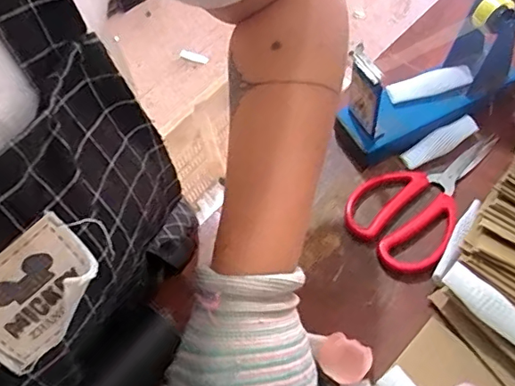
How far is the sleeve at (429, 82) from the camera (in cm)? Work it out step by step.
Edge pixels: (388, 97), (470, 71)
Physical size ≈ 9.0 cm
Size in the image = √((470 − 388)² + (97 − 71)²) = 86 px
Focal length ≈ 510 px
Distance from the camera = focal length × physical size / size in the image = 510 × 9.0 / 86 = 53.4 cm
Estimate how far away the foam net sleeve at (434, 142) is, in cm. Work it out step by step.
Edge pixels: (404, 164), (475, 121)
Physical size ≈ 8.5 cm
Size in the image = √((475 − 404)² + (164 − 121)²) = 83 px
Distance from the camera = focal length × physical size / size in the image = 510 × 8.5 / 83 = 52.2 cm
